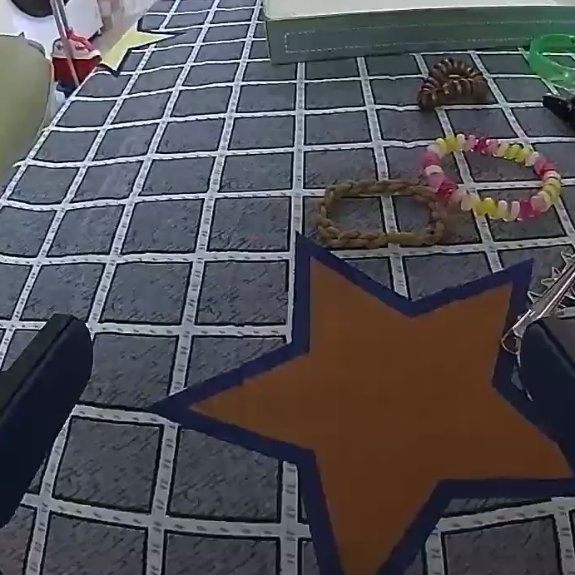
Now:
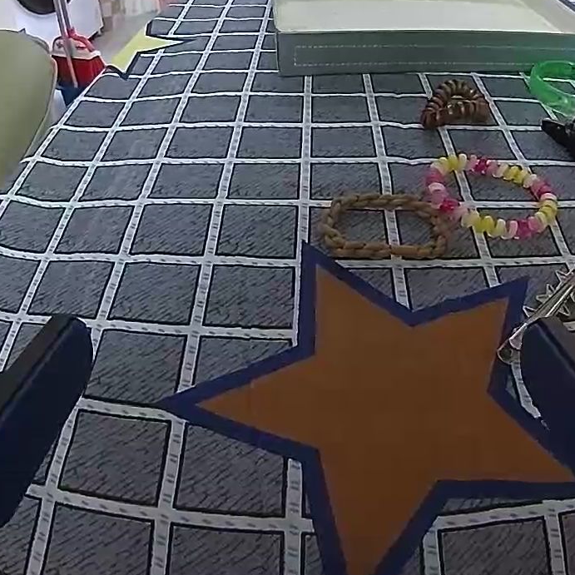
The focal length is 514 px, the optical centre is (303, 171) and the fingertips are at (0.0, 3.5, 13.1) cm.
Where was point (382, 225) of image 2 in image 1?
[378, 212]
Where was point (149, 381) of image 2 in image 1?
[141, 384]
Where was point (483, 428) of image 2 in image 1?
[487, 423]
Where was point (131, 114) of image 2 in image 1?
[122, 111]
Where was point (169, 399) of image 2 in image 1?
[161, 403]
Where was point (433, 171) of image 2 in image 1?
[429, 153]
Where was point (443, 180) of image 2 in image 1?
[440, 162]
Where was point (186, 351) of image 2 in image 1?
[178, 352]
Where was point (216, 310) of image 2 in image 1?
[208, 309]
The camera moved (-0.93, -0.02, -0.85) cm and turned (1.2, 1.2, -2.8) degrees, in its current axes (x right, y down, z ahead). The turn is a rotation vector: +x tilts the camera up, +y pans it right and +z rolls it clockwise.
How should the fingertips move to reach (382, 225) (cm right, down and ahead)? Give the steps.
Same point in image 1: (378, 212)
Lens distortion: small
Without the rotation = (378, 212) rotated by (-1.2, -1.2, 2.8) degrees = (365, 226)
Parallax in x = 365 − 382 = -17 px
Pixels from centre = 365 − 303 = 62 px
Depth = (focal length × move right − pixels from centre × move ahead) ÷ parallax = (514 × (-0.93) − 62 × (-0.85)) ÷ (-17) = (-478.02 − (-52.7)) ÷ (-17) = -425.32 ÷ (-17) = 25.0 cm
Right of the camera = (x − centre x) × depth ÷ focal length = (382 − 303) × 25.0 ÷ 514 = 3.8 cm
Down from the camera = (y − centre y) × depth ÷ focal length = (225 − 171) × 25.0 ÷ 514 = 2.6 cm
From the fingertips = (right, down, depth) − fingertips = (3.8, 2.6, 25.0) − (0.0, 3.5, 13.1) = (3.8, -0.9, 11.9) cm
Between the fingers? no
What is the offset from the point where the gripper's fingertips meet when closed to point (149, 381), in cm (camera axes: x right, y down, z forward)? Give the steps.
Same point in image 1: (141, 384)
Lens distortion: too large to triangulate
Depth by eye ≈ 18.0 cm
Right of the camera ≈ -5.9 cm
Down from the camera ≈ 8.1 cm
From the fingertips = (right, down, depth) − fingertips = (-5.9, 8.1, 18.0) − (0.0, 3.5, 13.1) = (-5.9, 4.6, 4.9) cm
Between the fingers? no
